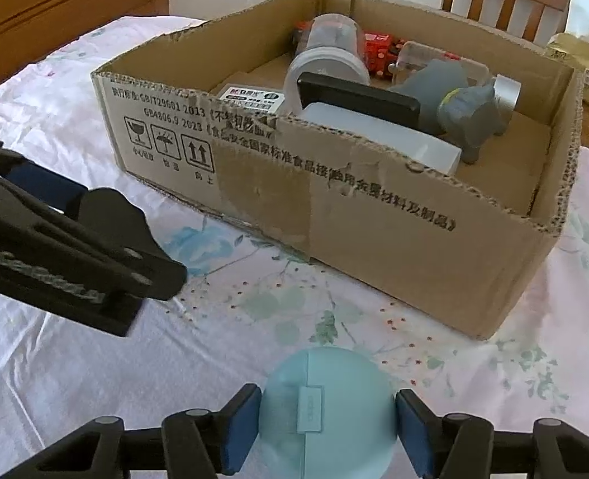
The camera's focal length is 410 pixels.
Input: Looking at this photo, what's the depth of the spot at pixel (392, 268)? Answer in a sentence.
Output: The camera sees the spot at pixel (392, 268) at a depth of 17.6 cm.
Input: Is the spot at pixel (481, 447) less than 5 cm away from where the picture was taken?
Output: no
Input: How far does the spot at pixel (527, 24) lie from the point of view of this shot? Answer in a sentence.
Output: The camera sees the spot at pixel (527, 24) at a depth of 92.4 cm.
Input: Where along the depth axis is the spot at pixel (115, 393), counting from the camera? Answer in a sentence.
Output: In this image, the depth of the spot at pixel (115, 393) is roughly 16.3 cm.
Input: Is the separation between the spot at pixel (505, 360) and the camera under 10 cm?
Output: no
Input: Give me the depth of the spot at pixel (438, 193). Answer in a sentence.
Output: The range from the camera to the spot at pixel (438, 193) is 13.8 cm.
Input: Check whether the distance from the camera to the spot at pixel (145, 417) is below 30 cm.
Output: yes
